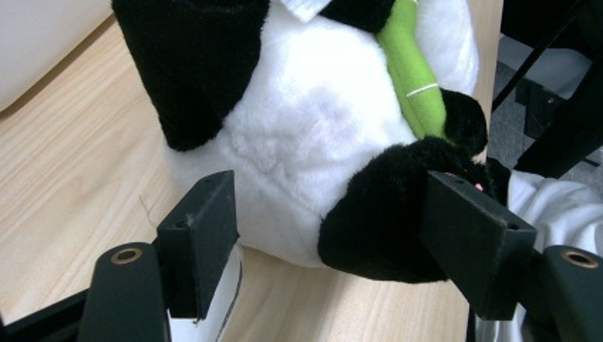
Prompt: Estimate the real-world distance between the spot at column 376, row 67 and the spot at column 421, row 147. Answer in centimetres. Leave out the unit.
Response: 4.2

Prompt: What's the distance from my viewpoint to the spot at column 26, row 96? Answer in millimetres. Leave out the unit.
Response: 212

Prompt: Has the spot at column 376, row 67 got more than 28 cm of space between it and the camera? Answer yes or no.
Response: No

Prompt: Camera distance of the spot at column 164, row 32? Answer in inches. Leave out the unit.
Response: 3.7

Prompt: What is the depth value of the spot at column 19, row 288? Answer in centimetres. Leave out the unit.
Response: 16.1

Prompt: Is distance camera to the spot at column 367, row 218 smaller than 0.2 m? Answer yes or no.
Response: Yes

